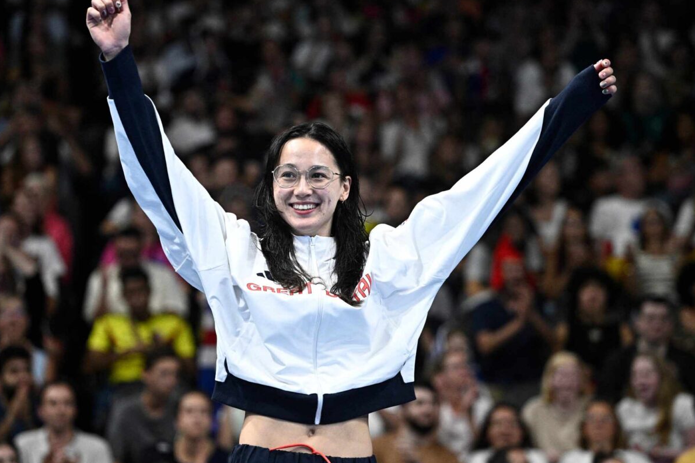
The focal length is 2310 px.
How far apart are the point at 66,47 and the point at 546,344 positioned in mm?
8244

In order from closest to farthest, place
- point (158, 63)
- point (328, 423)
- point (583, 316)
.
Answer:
1. point (328, 423)
2. point (583, 316)
3. point (158, 63)

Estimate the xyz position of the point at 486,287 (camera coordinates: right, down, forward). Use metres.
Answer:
(1.17, 0.47, 19.45)

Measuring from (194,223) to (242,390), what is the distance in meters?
0.54

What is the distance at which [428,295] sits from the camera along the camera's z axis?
7.32 m

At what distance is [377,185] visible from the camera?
21036 millimetres

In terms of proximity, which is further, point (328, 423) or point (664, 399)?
point (664, 399)

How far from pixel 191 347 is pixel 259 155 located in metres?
4.01

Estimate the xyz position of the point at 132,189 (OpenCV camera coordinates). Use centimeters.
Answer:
(-66, -13, 706)

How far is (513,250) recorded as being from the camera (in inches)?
762

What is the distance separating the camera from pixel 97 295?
1790 centimetres

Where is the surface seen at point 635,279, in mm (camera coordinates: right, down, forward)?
(2325, 388, 18654)

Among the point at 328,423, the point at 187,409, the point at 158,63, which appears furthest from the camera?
the point at 158,63

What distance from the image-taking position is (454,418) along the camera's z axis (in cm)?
1624

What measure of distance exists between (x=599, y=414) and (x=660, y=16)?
34.1 ft

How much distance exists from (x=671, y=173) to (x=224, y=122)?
421cm

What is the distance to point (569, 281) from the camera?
17928 mm

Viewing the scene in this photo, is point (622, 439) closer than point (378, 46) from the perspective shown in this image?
Yes

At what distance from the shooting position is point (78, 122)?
22329 mm

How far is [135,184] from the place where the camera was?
277 inches

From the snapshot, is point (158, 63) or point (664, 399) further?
point (158, 63)

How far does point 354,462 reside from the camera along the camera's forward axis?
6.90 m

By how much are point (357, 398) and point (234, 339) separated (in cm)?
41
